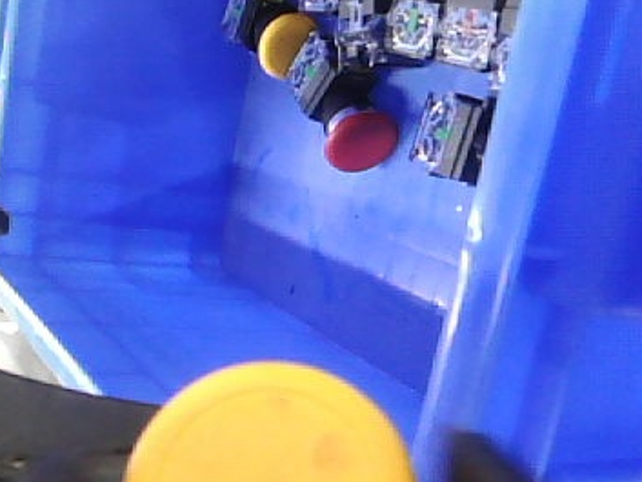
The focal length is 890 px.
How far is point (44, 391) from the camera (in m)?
0.16
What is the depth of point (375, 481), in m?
0.10
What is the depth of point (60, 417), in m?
0.15
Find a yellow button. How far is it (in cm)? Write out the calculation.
Position in the image: (290, 30)
Edges: (265, 70), (299, 13)
Span in pixels = √((299 - 265)² + (70 - 13)²) = 66 px
Actual span ≈ 3.4 cm
Depth = focal length · actual span / span in pixels = 890 · 3.4 / 66 = 45.8 cm
